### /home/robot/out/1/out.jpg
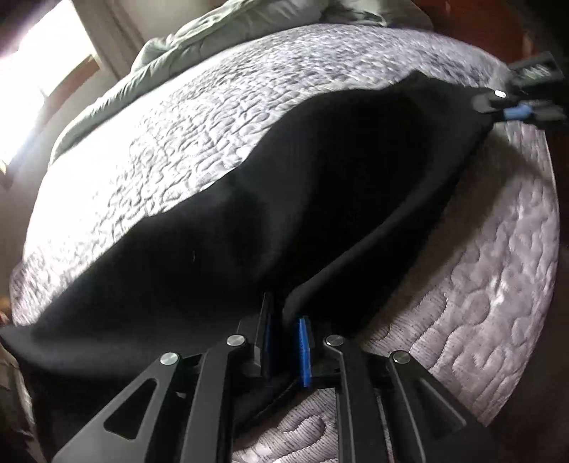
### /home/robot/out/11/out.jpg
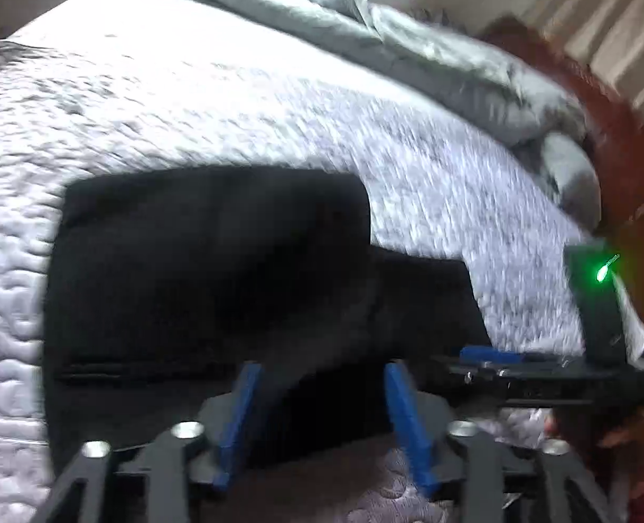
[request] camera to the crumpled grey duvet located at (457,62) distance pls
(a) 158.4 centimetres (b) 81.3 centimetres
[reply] b
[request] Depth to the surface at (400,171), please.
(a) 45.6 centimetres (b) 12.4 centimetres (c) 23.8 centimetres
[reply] a
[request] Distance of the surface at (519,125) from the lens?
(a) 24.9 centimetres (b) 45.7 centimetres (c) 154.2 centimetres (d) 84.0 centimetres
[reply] d
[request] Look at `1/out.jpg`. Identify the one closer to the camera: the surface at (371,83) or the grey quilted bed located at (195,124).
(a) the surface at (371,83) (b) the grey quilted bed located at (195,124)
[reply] a
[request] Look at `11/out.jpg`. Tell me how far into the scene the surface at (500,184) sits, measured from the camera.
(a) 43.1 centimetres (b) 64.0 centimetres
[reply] b
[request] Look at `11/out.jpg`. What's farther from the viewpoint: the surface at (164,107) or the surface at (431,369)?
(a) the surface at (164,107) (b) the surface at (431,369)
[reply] a
